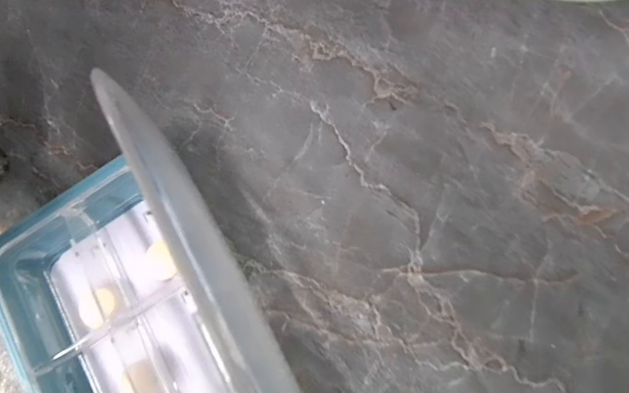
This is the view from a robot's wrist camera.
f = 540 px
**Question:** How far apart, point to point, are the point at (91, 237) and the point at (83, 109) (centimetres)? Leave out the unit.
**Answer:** 4.2

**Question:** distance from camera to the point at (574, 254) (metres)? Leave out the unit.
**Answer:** 0.165

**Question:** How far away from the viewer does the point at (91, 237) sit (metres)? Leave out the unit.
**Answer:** 0.170

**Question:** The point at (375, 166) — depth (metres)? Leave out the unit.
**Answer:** 0.170

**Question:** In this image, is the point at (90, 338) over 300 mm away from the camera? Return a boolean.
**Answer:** false

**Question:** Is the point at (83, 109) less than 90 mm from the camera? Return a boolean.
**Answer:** false

